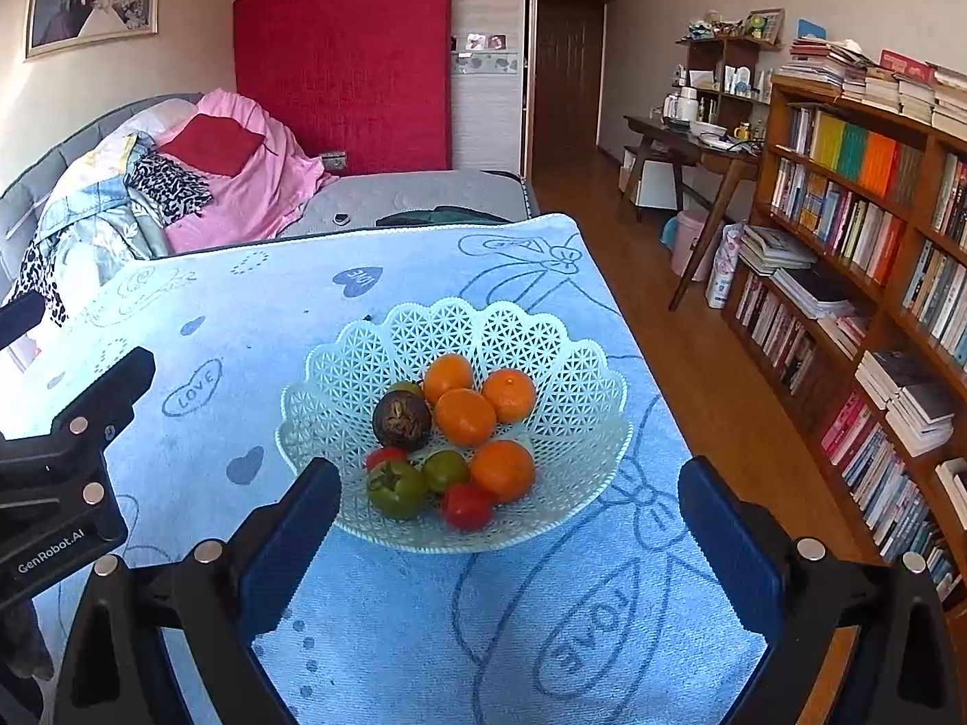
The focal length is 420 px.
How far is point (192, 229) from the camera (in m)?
1.043
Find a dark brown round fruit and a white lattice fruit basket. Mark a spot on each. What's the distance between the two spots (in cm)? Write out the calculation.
Dark brown round fruit: pixel (402, 419), depth ≈ 25.9 cm
White lattice fruit basket: pixel (551, 333), depth ≈ 31.9 cm
Gap across the image ≈ 11.4 cm
Depth gap = 31.9 - 25.9 = 6.0 cm
Distance = √(gap across the image² + depth gap²) = √(11.4² + 6.0²) = 12.9 cm
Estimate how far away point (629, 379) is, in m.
0.345
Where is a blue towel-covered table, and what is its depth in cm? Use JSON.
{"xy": [387, 669], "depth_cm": 15.9}
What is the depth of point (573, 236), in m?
0.575
